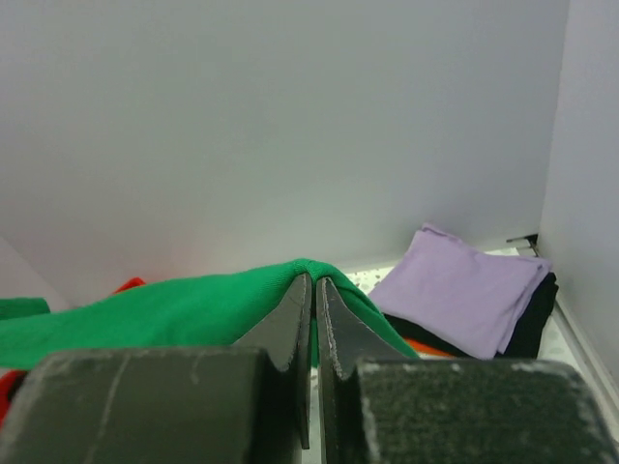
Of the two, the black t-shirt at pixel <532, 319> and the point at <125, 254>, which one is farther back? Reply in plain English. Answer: the point at <125, 254>
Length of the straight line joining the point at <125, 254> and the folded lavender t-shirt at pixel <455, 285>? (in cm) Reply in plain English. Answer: Just about 73.8 centimeters.
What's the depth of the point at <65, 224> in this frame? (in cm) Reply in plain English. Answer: It's 84.9 centimeters away.
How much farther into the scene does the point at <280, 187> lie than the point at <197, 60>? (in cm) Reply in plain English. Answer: Estimated 15.0 centimeters.
